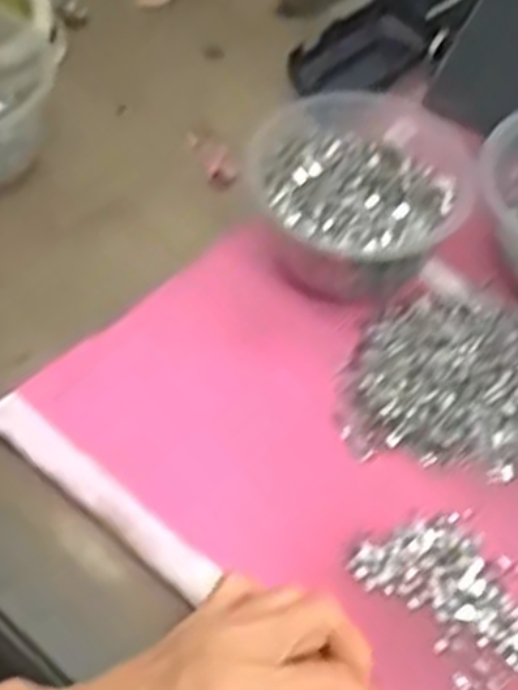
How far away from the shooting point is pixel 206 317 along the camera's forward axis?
0.53 metres

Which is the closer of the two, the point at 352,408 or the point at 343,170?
the point at 352,408

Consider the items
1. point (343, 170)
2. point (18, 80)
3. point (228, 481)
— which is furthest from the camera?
point (18, 80)

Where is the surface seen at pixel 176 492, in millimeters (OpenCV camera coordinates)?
(-37, 67, 474)

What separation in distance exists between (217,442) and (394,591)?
0.349 ft

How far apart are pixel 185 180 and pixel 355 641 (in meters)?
0.31

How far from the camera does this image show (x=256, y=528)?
1.536 ft

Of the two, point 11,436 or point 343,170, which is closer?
point 11,436

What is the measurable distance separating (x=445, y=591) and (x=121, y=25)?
0.44m

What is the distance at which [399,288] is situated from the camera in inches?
21.84

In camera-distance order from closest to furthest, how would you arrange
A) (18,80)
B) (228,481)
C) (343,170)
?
(228,481) → (343,170) → (18,80)

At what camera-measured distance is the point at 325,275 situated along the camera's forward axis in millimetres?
529

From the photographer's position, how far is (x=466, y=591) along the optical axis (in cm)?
45.6

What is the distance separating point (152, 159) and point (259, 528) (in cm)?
26.3

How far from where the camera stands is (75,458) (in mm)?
483

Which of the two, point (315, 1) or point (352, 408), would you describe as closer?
point (352, 408)

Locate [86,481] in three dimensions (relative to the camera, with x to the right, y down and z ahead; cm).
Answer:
(-7.7, 6.2, 47.8)

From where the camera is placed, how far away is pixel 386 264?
0.52 meters

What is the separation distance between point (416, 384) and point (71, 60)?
0.32m

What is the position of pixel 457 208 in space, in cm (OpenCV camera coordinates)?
(10.1, -6.9, 53.1)

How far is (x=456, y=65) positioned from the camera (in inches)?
26.78

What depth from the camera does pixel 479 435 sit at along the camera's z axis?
50.6cm

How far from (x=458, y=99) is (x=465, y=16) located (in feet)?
0.23
